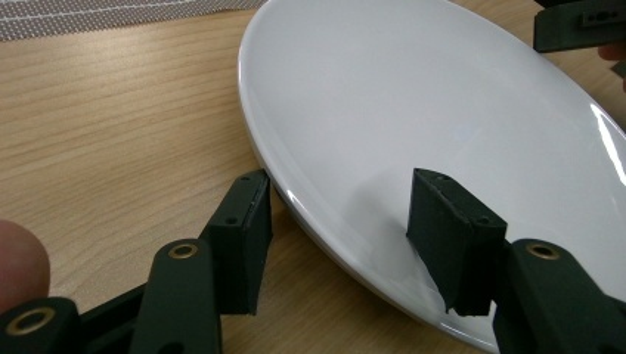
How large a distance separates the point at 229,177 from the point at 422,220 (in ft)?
0.244

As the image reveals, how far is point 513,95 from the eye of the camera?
19.3 cm

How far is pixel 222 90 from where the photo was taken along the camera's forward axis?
15.0 cm

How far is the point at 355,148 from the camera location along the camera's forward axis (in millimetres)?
128

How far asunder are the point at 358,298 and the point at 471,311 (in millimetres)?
48

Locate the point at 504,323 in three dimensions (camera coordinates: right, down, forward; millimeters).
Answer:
(40, 31, 66)

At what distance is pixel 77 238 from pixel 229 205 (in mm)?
60

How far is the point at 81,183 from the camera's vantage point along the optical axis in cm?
10.8

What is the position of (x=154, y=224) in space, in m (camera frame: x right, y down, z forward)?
(-0.053, 0.016, 0.107)

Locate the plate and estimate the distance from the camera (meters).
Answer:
(442, 111), 0.175 meters

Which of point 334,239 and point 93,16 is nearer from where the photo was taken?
point 334,239

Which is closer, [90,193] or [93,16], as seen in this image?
[90,193]

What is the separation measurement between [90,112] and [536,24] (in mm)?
240

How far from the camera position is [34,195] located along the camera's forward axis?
0.332 feet

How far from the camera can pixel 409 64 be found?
18.2cm

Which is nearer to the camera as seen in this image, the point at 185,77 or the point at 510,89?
the point at 185,77

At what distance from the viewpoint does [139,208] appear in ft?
0.357

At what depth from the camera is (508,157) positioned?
0.167 m
